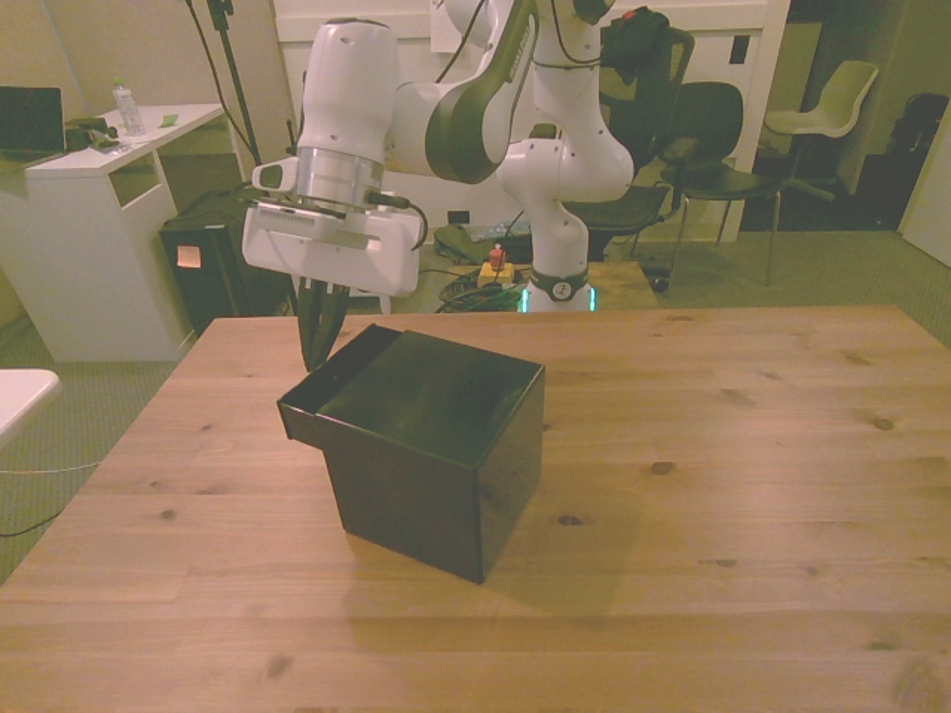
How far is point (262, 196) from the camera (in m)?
0.59
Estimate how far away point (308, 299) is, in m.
0.60
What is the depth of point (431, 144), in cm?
58.2
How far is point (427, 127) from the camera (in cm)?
57.9
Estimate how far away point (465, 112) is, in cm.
56.0
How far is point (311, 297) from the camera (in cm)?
60.2
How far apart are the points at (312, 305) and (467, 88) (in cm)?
26.6
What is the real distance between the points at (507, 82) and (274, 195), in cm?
26.8
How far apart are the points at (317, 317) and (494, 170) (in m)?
0.24
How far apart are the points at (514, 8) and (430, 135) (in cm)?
19.0
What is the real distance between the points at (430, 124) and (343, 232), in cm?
13.8
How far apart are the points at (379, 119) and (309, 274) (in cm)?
16.7
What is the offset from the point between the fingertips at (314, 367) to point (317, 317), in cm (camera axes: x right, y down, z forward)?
0.9, -5.3, -2.1
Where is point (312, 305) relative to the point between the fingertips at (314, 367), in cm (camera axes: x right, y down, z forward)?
0.4, -6.5, -2.0
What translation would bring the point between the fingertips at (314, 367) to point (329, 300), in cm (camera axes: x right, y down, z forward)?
2.3, -6.9, -2.8
